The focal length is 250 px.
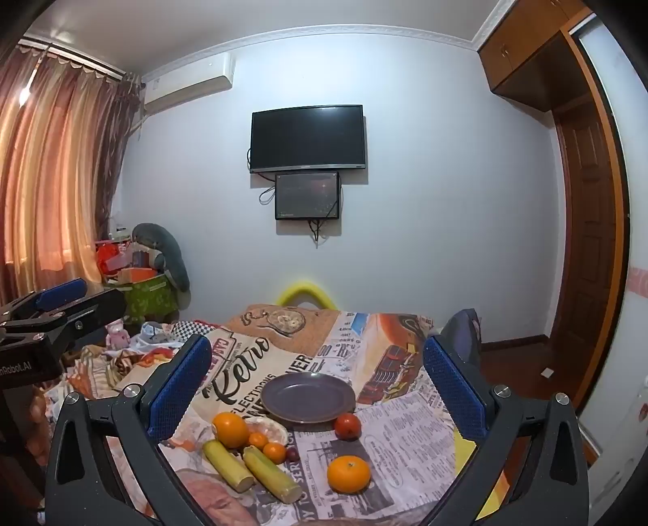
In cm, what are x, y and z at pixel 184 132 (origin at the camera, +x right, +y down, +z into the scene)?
(-102.3, -105.1, 153.6)

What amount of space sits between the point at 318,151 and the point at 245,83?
33.13 inches

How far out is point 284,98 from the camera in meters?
1.422

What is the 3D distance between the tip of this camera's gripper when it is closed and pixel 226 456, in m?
0.314

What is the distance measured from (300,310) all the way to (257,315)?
16.1cm

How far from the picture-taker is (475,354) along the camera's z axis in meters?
1.267

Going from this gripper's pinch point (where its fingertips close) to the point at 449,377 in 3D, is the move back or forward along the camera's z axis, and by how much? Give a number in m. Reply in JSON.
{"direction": "back", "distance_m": 0.044}

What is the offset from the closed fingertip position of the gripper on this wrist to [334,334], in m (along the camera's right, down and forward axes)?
(0.055, 0.172, 0.638)

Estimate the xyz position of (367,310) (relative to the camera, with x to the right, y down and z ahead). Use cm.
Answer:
(33.6, 27.8, 159.4)

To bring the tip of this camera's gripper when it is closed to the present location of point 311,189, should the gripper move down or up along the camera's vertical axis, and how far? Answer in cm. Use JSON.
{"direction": "up", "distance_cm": 49.9}

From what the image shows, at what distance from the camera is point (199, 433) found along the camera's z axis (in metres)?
0.343

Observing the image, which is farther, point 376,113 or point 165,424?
point 376,113

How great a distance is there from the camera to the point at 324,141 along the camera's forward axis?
4.548 ft

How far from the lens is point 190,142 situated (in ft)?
5.064

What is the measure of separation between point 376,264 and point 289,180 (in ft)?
2.436

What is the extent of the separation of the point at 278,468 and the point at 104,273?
1.774m

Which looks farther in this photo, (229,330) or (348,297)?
(348,297)

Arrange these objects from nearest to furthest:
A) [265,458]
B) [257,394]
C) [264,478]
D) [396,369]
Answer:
[264,478] < [265,458] < [257,394] < [396,369]

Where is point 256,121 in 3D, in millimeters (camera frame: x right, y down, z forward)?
(-387, -959, 1402)

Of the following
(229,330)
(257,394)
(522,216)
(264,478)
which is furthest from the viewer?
(522,216)

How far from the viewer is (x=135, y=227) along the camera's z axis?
1.576 metres

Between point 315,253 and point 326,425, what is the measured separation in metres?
1.234

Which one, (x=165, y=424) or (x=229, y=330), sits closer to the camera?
(x=165, y=424)

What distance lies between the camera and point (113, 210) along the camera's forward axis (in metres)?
1.614

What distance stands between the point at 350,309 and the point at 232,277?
0.828m

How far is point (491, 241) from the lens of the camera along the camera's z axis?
1.416 m

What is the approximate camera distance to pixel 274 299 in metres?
1.654
